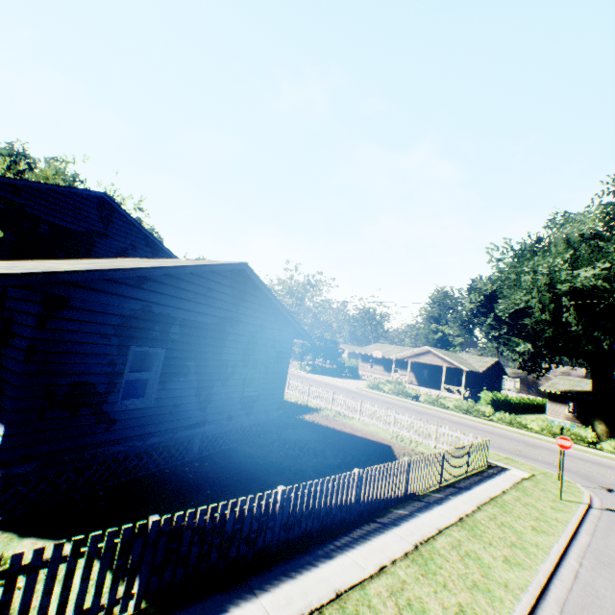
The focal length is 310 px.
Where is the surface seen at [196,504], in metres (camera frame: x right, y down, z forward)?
(-2.71, 4.81, 7.50)

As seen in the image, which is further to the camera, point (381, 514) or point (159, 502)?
point (381, 514)

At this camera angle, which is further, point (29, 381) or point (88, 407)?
point (88, 407)

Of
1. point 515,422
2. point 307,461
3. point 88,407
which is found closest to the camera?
point 88,407

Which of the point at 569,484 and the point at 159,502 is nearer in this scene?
the point at 159,502

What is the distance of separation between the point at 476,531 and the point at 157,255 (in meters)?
19.9

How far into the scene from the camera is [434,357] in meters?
41.5

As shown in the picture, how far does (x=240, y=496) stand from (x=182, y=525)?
11.9ft

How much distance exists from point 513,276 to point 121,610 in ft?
128

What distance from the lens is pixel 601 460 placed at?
2003cm

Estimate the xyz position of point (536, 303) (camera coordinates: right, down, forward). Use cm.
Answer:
(1847, -35, 2478)

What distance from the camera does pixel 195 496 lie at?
25.8 ft

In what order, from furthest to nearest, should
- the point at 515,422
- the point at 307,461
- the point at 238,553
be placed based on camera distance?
the point at 515,422, the point at 307,461, the point at 238,553

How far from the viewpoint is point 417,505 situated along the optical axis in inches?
361

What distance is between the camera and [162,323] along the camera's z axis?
8562 mm

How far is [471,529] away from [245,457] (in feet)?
23.3

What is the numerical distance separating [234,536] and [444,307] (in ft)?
113

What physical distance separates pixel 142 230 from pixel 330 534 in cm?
1746

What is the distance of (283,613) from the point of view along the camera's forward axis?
4.80m

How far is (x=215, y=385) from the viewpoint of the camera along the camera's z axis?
1059 centimetres

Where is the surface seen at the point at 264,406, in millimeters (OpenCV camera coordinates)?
(-1853, 4311, 13328)

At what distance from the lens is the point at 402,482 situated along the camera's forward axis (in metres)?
9.41

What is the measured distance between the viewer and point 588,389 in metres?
38.7
